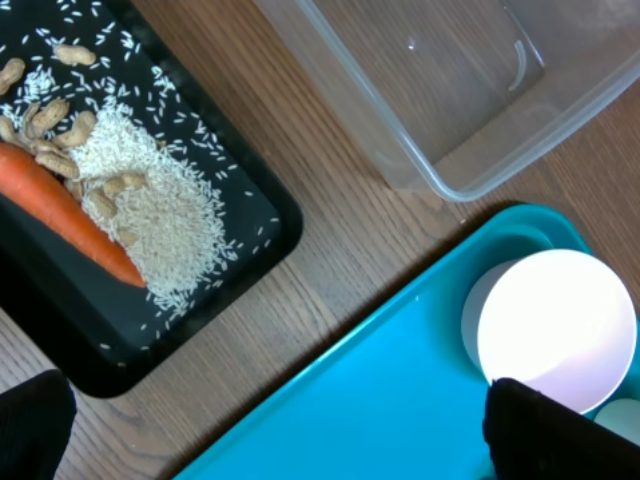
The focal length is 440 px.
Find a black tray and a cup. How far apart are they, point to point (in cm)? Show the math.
Black tray: at (79, 312), depth ~ 31.1 cm
Cup: at (548, 320), depth ~ 33.2 cm
Offset in the image plane ~ 35.2 cm
Depth offset = 33.2 - 31.1 = 2.1 cm
Total distance = sqrt(offset in the image plane**2 + depth offset**2) = sqrt(35.2**2 + 2.1**2) = 35.3 cm
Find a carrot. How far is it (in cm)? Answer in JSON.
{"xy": [19, 178], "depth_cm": 28.0}
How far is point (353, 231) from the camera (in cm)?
33.2
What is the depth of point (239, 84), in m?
0.318
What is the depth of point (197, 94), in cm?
30.8
